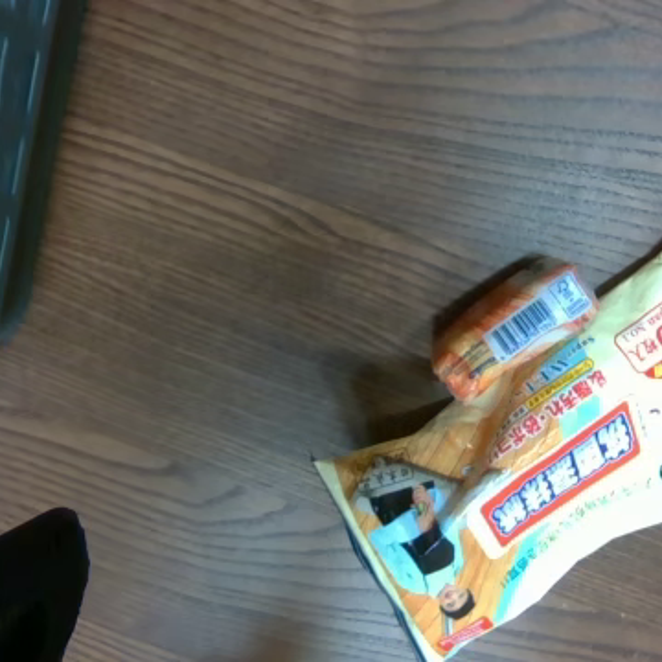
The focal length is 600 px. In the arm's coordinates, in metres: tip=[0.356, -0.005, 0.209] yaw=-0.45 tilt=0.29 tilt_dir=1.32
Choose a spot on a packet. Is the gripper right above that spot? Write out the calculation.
Packet: pixel (640, 423)
Spot straight below the gripper: (411, 324)
Gap right in the picture ≈ 0.110 m
Gap up in the picture ≈ -0.041 m
Picture right, in the arm's axes = (cos(yaw), sin(yaw)) = (cos(-0.45), sin(-0.45)) = (0.900, -0.435)
Picture up, in the arm's axes = (-sin(yaw), cos(yaw)) = (0.435, 0.900)
Move = gap right × picture right + gap up × picture up = 0.110 × (0.900, -0.435) + (-0.041) × (0.435, 0.900) = (0.081, -0.085) m
Goal = tip + move = (0.356, -0.005) + (0.081, -0.085) = (0.437, -0.090) m
Distance to move = √(0.081² + (-0.085)²) = 0.117 m
Lined up (within 0.02 m)? 0.117 ≥ 0.02, so no
